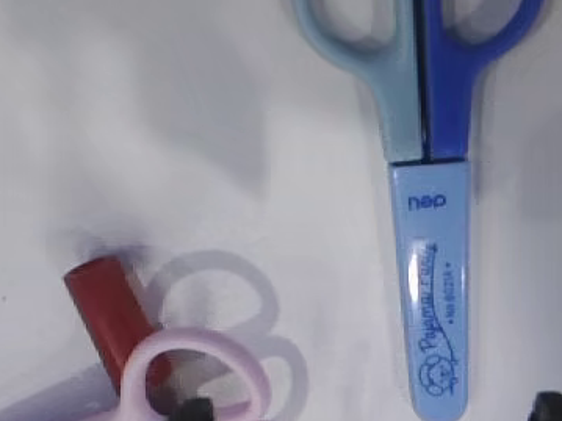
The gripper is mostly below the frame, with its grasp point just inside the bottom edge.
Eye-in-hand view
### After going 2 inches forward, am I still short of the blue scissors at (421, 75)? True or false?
True.

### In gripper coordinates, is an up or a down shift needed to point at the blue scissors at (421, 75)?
Up.

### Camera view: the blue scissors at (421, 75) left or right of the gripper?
Right.

